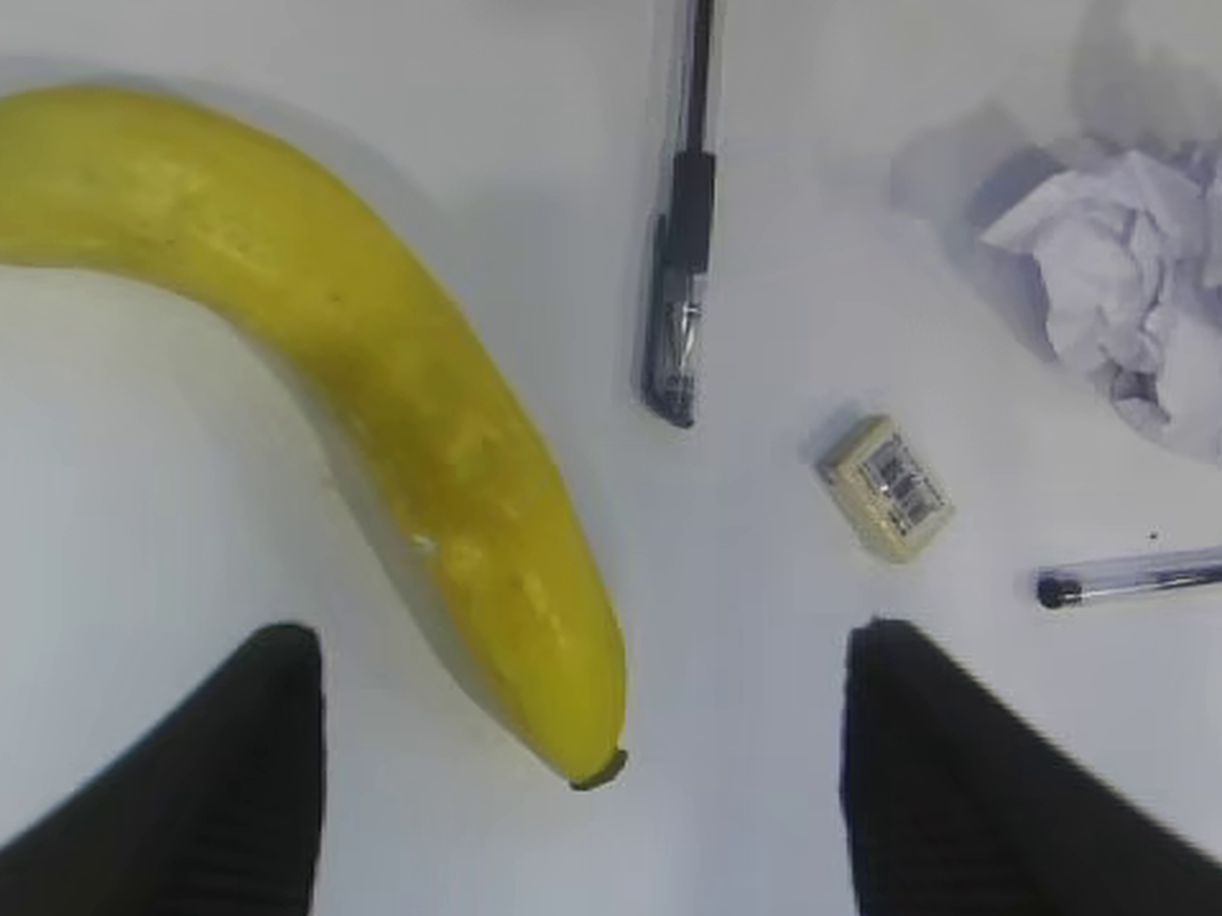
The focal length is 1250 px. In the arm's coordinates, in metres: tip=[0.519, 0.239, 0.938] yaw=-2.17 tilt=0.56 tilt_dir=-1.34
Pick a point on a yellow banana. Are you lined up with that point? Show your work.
Yellow banana: pixel (159, 192)
Spot straight below the gripper: (283, 550)
Offset right in the image ≈ -0.030 m
Offset up in the image ≈ 0.070 m
Image right, in the arm's axes = (cos(yaw), sin(yaw)) = (cos(-2.17), sin(-2.17)) = (-0.564, -0.826)
Image up, in the arm's axes = (-sin(yaw), cos(yaw)) = (0.826, -0.564)
Move = offset right × image right + offset up × image up = -0.030 × (-0.564, -0.826) + 0.070 × (0.826, -0.564) = (0.075, -0.015) m
Goal = tip + move = (0.519, 0.239) + (0.075, -0.015) = (0.594, 0.224) m
Distance to move = √(0.075² + (-0.015)²) = 0.076 m
Lined up (within 0.02 m)? 0.076 ≥ 0.02, so no
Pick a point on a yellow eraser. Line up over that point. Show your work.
Yellow eraser: pixel (896, 501)
Spot straight below the gripper: (283, 550)
Offset right in the image ≈ 0.151 m
Offset up in the image ≈ 0.010 m
Image right, in the arm's axes = (cos(yaw), sin(yaw)) = (cos(-2.17), sin(-2.17)) = (-0.564, -0.826)
Image up, in the arm's axes = (-sin(yaw), cos(yaw)) = (0.826, -0.564)
Move = offset right × image right + offset up × image up = 0.151 × (-0.564, -0.826) + 0.010 × (0.826, -0.564) = (-0.077, -0.130) m
Goal = tip + move = (0.519, 0.239) + (-0.077, -0.130) = (0.442, 0.109) m
Distance to move = √((-0.077)² + (-0.130)²) = 0.151 m
Lined up to begin with (within 0.02 m)? 0.151 ≥ 0.02, so no
